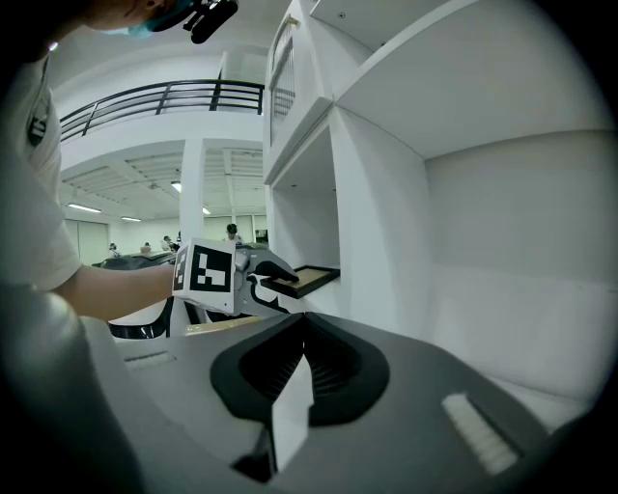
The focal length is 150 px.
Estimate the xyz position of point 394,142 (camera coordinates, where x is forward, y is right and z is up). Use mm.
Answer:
(180, 135, 159)

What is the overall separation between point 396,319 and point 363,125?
0.27 m

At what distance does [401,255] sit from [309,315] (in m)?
0.15

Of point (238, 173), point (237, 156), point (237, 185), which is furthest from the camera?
point (237, 185)

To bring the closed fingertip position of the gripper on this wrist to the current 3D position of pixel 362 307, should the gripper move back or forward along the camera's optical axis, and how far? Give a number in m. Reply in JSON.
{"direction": "forward", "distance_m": 0.036}

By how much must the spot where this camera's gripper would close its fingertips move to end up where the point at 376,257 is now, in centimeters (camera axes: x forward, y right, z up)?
(4.6, 8.3, 3.9)

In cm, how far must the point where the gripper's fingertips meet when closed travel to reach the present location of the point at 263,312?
14.2

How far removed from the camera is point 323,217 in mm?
435

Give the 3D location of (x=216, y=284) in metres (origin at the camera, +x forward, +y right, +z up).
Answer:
(0.159, -0.111, -0.049)

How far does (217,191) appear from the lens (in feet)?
11.30

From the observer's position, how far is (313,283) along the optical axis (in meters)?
0.26

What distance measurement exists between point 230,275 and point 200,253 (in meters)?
0.05

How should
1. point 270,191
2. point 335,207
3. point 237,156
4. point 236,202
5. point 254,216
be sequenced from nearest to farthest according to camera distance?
point 270,191, point 335,207, point 237,156, point 236,202, point 254,216

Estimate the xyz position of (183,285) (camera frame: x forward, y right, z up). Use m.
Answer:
(0.131, -0.137, -0.045)

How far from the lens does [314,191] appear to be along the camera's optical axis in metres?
0.42

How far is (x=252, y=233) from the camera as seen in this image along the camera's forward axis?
4.42 meters

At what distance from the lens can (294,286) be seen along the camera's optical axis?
24.1 cm

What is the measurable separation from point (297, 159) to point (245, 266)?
202 millimetres

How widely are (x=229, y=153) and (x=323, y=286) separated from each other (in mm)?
2763

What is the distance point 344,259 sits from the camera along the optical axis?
5.63 inches

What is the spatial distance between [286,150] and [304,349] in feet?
0.97

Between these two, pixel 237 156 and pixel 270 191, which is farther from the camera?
pixel 237 156

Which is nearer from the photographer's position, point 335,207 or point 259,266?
point 259,266

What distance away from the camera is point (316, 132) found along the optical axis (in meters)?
0.17

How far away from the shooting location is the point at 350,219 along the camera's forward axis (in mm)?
134

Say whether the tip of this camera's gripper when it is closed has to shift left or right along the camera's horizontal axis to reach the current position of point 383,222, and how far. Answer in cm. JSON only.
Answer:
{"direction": "right", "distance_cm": 9.7}

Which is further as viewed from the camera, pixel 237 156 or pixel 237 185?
pixel 237 185
